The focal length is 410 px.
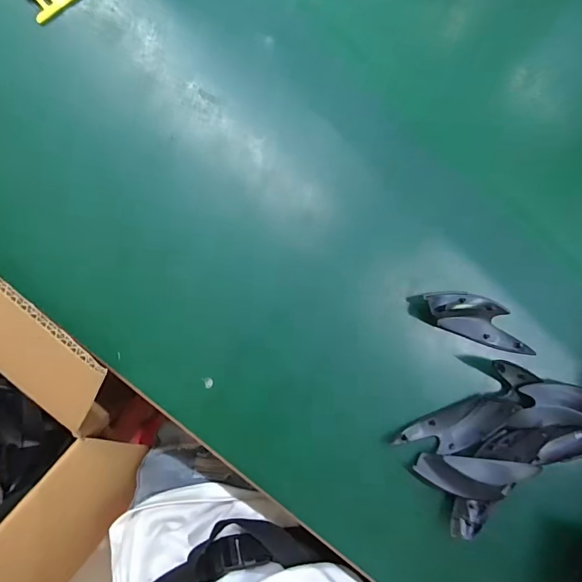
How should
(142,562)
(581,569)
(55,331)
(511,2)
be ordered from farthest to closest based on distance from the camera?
(511,2)
(142,562)
(581,569)
(55,331)

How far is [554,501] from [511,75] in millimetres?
801

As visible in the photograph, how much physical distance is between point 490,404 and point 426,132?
83.9 cm

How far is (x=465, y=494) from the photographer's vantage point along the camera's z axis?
30.7 centimetres

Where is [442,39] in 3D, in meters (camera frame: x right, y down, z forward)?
(0.328, -0.538, 0.910)

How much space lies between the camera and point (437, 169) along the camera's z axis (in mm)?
1011

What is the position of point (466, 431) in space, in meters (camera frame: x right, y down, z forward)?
(0.139, 0.112, 0.313)

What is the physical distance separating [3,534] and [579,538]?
497mm

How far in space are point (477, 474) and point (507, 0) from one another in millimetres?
873

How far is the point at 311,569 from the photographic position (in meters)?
0.33

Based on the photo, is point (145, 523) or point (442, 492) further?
point (145, 523)

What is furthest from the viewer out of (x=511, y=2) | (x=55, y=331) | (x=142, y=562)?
(x=511, y=2)

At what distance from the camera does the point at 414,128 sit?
1.00 meters

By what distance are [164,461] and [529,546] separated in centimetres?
35.9

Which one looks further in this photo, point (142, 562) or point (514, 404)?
point (142, 562)

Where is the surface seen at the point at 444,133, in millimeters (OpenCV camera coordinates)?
(359, -362, 971)

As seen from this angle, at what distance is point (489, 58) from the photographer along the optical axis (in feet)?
2.78

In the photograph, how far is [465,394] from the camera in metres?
0.32

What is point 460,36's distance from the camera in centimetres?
88.3

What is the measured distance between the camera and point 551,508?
323 mm

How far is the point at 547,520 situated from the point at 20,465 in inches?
22.10

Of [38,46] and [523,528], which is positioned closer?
[523,528]

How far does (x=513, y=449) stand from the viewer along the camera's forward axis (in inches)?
12.26
